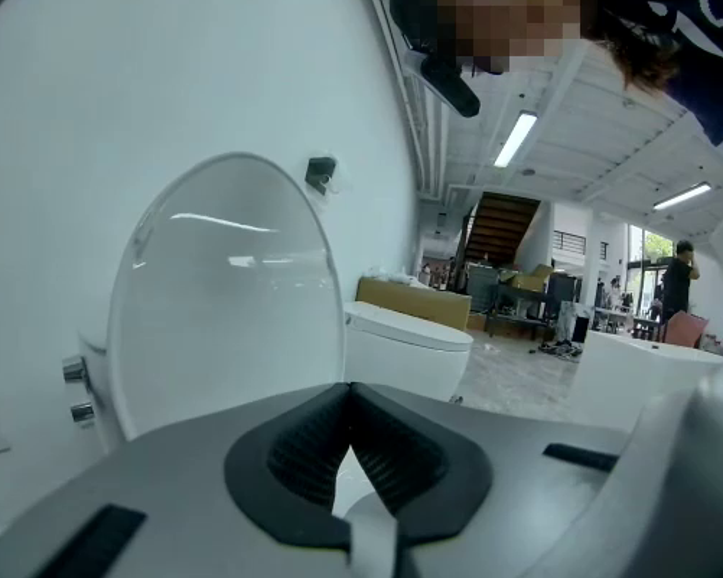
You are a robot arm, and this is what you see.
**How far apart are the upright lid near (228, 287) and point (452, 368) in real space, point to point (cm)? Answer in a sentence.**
The estimated distance from point (452, 368) to the upright lid near (228, 287) is 98.4 cm.

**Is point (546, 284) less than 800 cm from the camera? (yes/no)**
Yes

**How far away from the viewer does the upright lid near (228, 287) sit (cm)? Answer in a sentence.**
The camera is separated from the upright lid near (228, 287) by 23.3 cm.

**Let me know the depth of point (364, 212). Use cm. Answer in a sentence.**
As far as I can tell, point (364, 212) is 158.7 cm from the camera.

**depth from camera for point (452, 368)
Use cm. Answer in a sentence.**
From the viewpoint of this photo, point (452, 368) is 94.4 cm away.

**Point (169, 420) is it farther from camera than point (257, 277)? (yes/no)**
No

